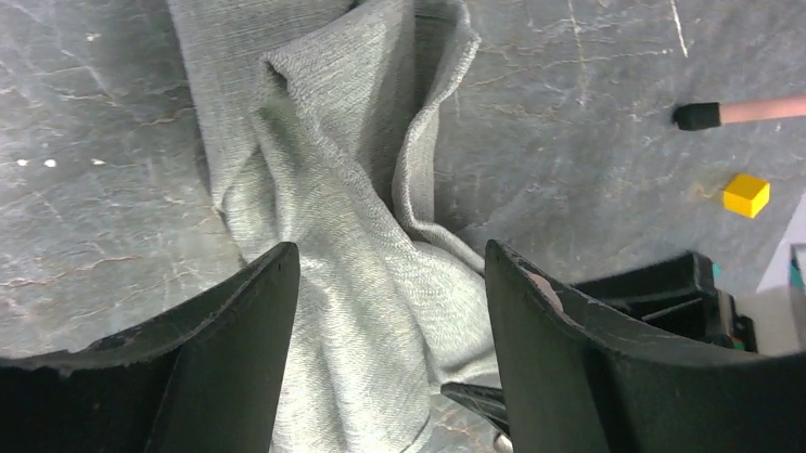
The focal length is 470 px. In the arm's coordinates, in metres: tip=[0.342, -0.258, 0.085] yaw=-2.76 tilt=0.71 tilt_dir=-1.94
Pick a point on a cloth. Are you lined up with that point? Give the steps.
Cloth: at (329, 54)
Where the gripper would land if lowered vertically: (334, 206)
Error right in the image: about -0.005 m
Error up in the image: about 0.058 m
Image right, in the arm's axes = (cos(yaw), sin(yaw)) = (cos(-2.76), sin(-2.76)) = (-0.928, -0.372)
Image up, in the arm's axes = (-sin(yaw), cos(yaw)) = (0.372, -0.928)
Move = error right * image right + error up * image up = -0.005 * (-0.928, -0.372) + 0.058 * (0.372, -0.928) = (0.026, -0.052) m
Target = tip + move = (0.342, -0.258) + (0.026, -0.052) = (0.368, -0.310) m
Distance to move = sqrt(0.026^2 + (-0.052)^2) = 0.058 m
Lined up (within 0.02 m)? 0.058 >= 0.02, so no
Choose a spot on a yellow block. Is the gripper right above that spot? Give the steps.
Yellow block: at (747, 192)
Where the gripper would land if lowered vertically: (334, 206)
Error right in the image: about 0.402 m
Error up in the image: about -0.084 m (as if seen from straight overhead; perspective puts the point's pixel above the landing spot)
Image right, in the arm's axes = (cos(yaw), sin(yaw)) = (cos(-2.76), sin(-2.76)) = (-0.928, -0.372)
Image up, in the arm's axes = (-sin(yaw), cos(yaw)) = (0.372, -0.928)
Move = error right * image right + error up * image up = 0.402 * (-0.928, -0.372) + (-0.084) * (0.372, -0.928) = (-0.404, -0.072) m
Target = tip + move = (0.342, -0.258) + (-0.404, -0.072) = (-0.062, -0.330) m
Distance to move = sqrt((-0.404)^2 + (-0.072)^2) = 0.410 m
Lined up (within 0.02 m)? 0.410 >= 0.02, so no
